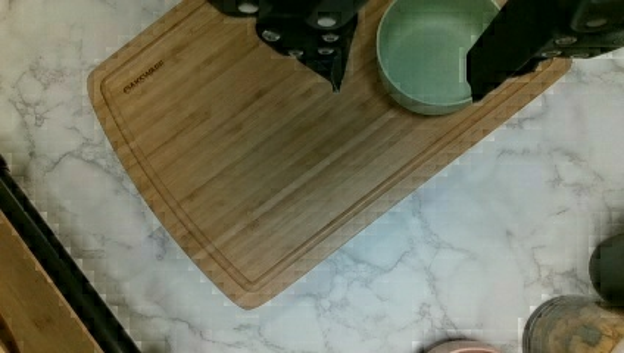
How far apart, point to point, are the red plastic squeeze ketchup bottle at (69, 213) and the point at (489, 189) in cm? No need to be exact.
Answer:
not visible
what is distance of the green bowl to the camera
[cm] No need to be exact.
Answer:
44
